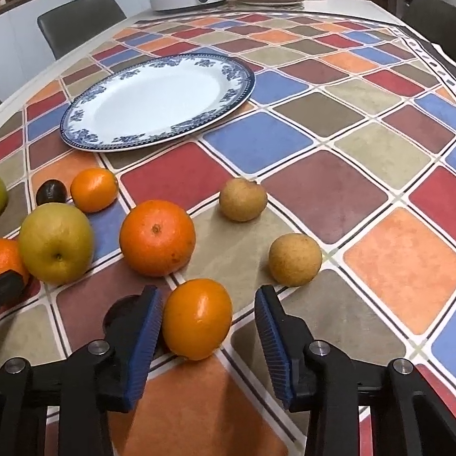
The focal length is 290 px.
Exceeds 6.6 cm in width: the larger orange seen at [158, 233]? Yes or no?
No

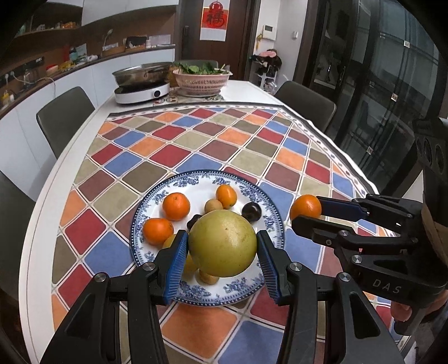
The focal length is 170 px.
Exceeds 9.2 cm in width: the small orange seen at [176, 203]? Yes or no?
No

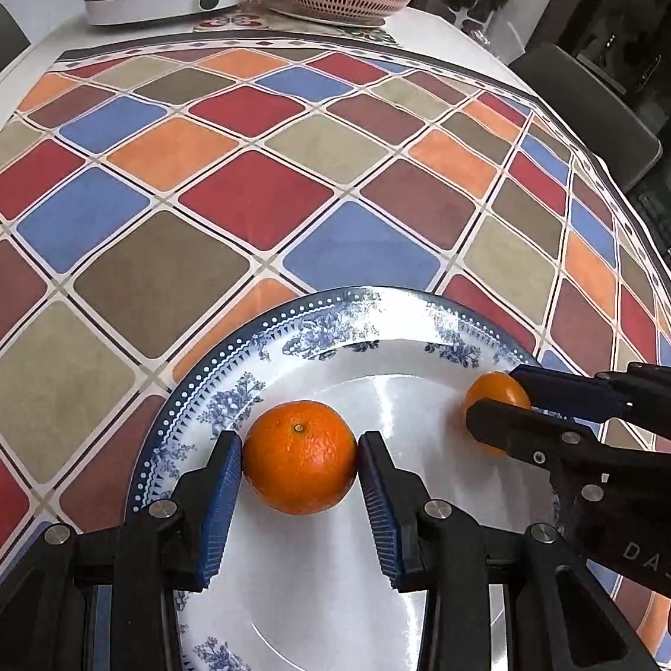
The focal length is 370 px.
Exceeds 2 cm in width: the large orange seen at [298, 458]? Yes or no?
Yes

